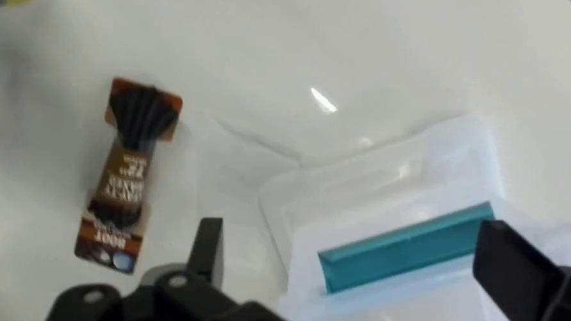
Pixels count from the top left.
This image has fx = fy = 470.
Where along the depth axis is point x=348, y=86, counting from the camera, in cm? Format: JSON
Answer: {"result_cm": 31.6}
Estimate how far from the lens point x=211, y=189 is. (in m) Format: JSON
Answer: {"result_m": 0.336}
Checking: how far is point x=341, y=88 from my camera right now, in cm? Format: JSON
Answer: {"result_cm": 31.6}
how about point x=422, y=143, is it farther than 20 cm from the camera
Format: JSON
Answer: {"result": true}
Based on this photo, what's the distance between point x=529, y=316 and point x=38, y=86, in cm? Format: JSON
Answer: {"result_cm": 30.5}
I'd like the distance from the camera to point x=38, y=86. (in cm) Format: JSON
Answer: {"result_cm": 30.7}
